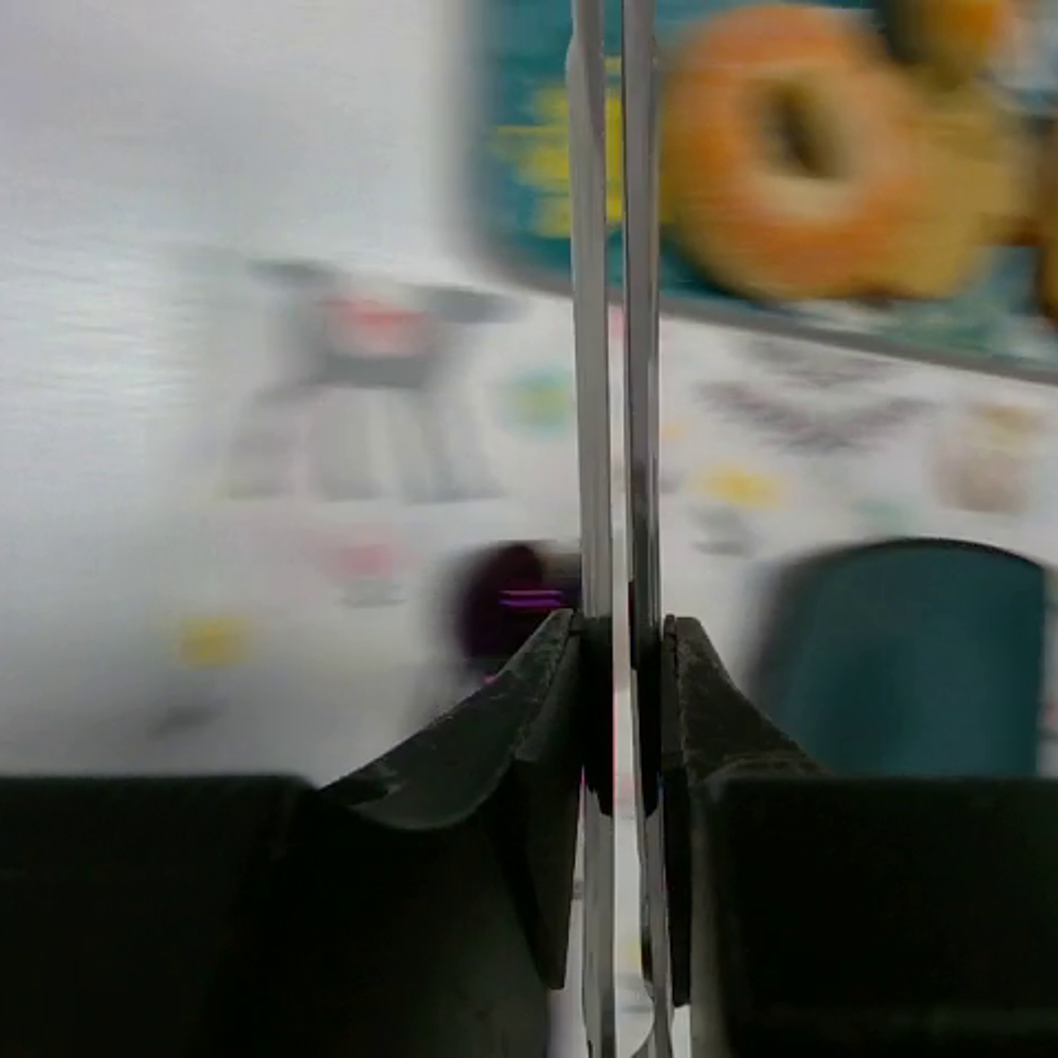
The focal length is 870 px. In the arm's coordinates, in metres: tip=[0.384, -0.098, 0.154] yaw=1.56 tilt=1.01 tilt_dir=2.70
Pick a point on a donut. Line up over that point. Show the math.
Donut: at (790, 164)
Where the gripper would land: (392, 587)
Gap right in the image ≈ 0.118 m
Gap up in the image ≈ 0.141 m
Image right, in the arm's axes = (cos(yaw), sin(yaw)) = (cos(1.56), sin(1.56)) = (0.011, 1.000)
Image up, in the arm's axes = (-sin(yaw), cos(yaw)) = (-1.000, 0.011)
Move = gap right × image right + gap up × image up = 0.118 × (0.011, 1.000) + 0.141 × (-1.000, 0.011) = (-0.140, 0.120) m
New position = tip + move = (0.384, -0.098) + (-0.140, 0.120) = (0.244, 0.022) m
Length of the move = √((-0.140)² + 0.120²) = 0.184 m
Lined up to begin with (within 0.02 m)? 0.184 ≥ 0.02, so no
